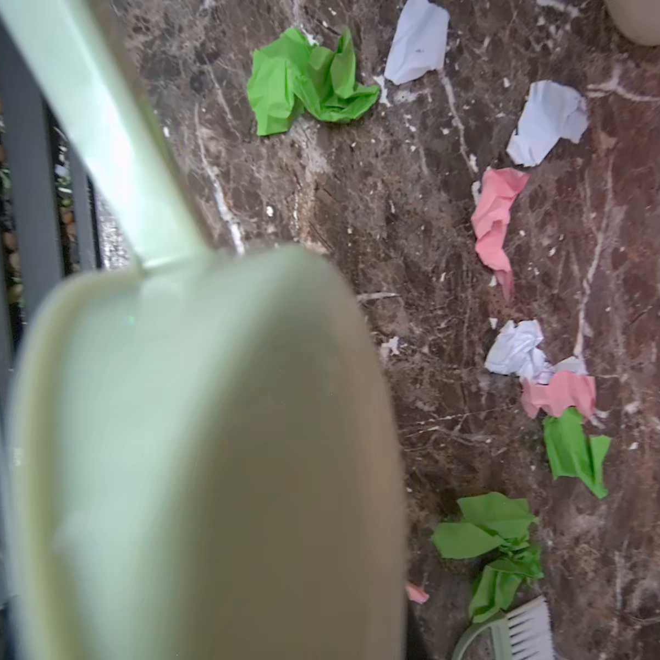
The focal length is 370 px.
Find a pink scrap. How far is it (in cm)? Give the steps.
Position in the image: (570, 388)
Opposite edges: (521, 394), (595, 393)
Size in pixels = sqrt((595 - 521)**2 + (394 - 393)**2) = 74 px
Physical size ~ 5.5 cm
Distance = focal length * physical size / size in pixels = 370 * 5.5 / 74 = 27.5 cm
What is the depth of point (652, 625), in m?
0.322
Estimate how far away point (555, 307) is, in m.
0.286
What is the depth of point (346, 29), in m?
0.213
